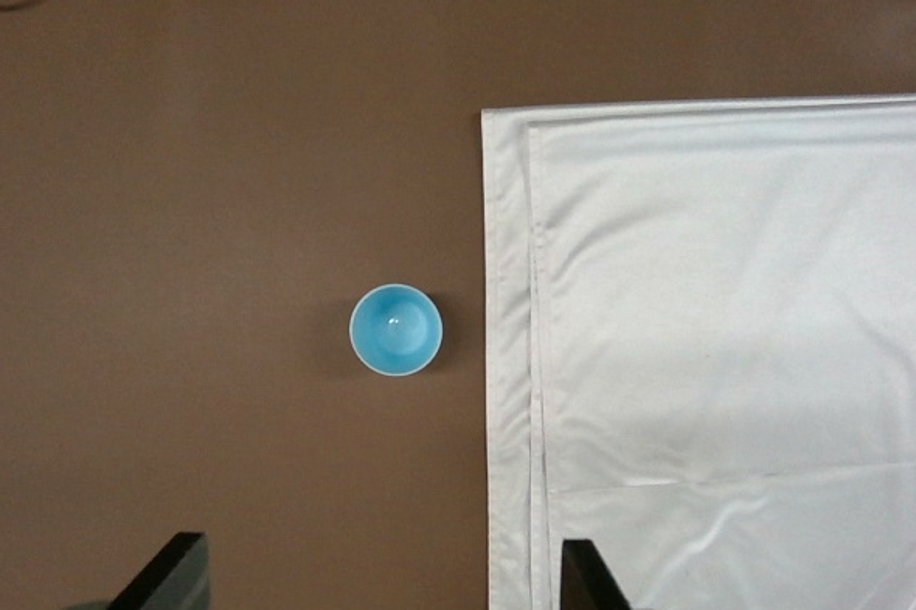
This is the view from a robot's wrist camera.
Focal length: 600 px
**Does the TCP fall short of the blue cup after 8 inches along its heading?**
yes

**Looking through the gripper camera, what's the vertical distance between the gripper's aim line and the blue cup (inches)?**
up: 1.5 inches

